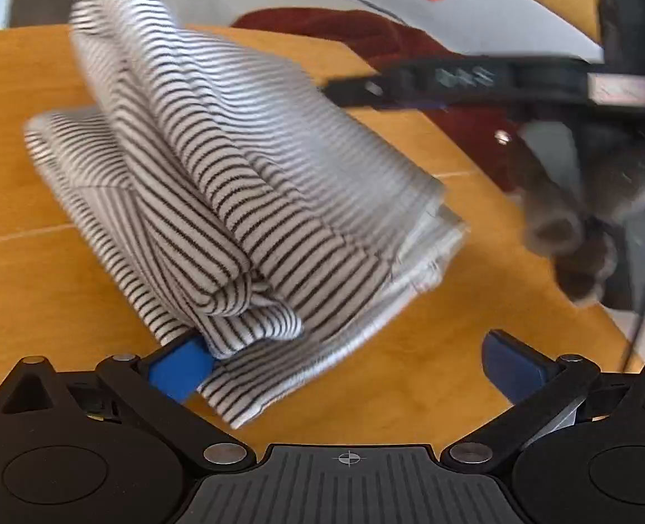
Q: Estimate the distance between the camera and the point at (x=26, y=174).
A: 0.183 metres.
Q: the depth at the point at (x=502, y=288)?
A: 0.280 metres.
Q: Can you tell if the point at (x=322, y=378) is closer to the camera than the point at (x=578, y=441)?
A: Nope.
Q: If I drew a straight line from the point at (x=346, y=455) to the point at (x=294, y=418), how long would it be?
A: 0.110 metres.
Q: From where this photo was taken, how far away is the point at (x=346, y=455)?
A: 0.060 metres.
